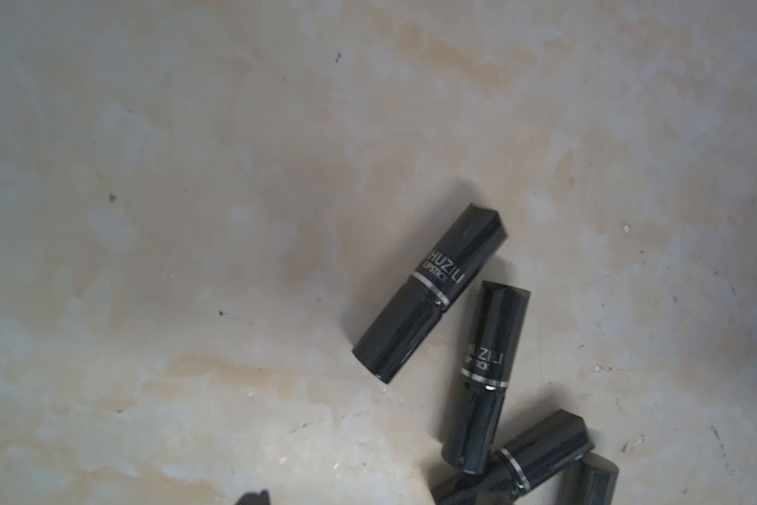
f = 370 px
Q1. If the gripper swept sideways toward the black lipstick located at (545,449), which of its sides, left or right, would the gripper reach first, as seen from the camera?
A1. Left.

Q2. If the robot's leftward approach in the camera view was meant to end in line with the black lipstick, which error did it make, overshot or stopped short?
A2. Overshot.

